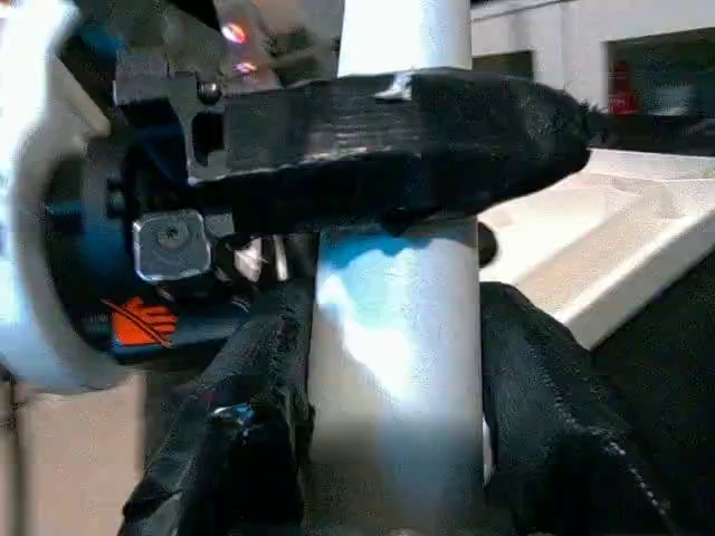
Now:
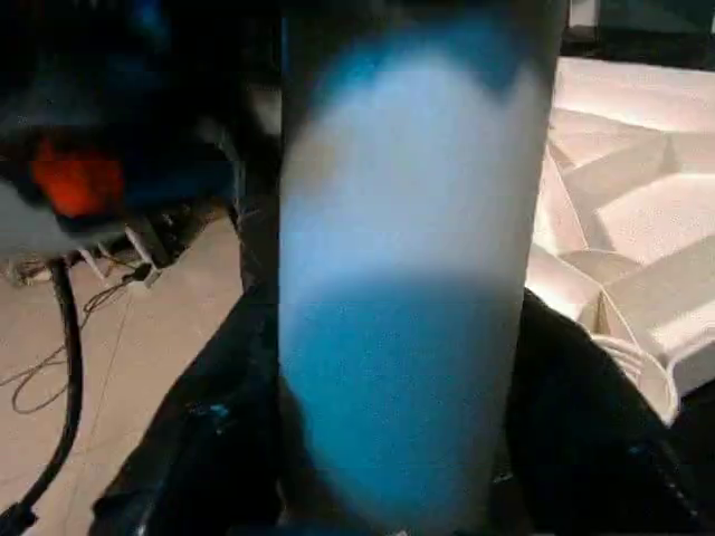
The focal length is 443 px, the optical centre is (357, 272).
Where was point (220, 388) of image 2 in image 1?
on the gripper
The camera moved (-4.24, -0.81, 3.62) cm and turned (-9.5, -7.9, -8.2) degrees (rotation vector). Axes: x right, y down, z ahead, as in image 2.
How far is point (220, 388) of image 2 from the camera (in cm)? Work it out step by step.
Same point in image 1: it moves with the camera, so can't triangulate
Depth ≈ 6.7 cm
